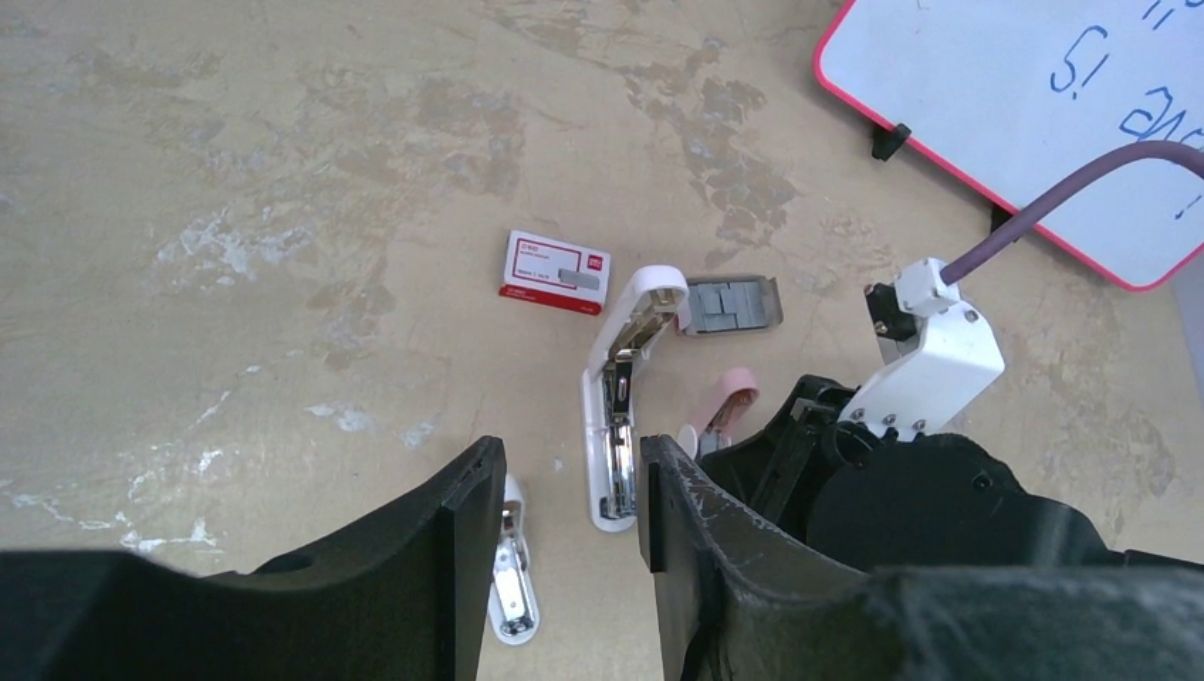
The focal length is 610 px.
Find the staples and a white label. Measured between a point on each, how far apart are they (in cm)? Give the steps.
Staples: at (731, 301), depth ≈ 44.4 cm
White label: at (555, 270), depth ≈ 39.4 cm
Offset across the image ≈ 12.4 cm
Depth offset = 44.4 − 39.4 = 5.0 cm
Distance = √(offset across the image² + depth offset²) = √(12.4² + 5.0²) = 13.4 cm
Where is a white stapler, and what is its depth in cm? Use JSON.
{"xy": [622, 396], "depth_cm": 37.0}
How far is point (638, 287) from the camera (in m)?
0.309
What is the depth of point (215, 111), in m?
0.357
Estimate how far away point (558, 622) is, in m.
0.364
